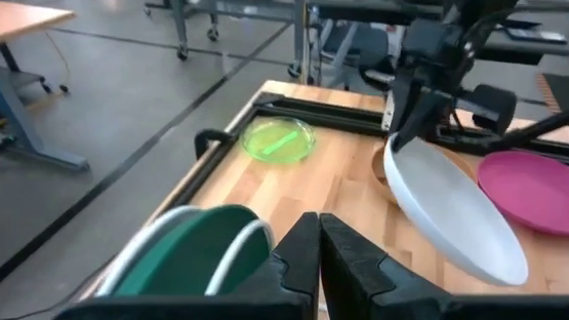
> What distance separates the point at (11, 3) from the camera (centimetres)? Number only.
172.9
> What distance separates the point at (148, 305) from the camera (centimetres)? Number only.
3.4
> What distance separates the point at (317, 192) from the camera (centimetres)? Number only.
58.3
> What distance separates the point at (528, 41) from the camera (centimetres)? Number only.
101.8
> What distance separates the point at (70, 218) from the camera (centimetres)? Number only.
164.3
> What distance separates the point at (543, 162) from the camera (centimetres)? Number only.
62.2
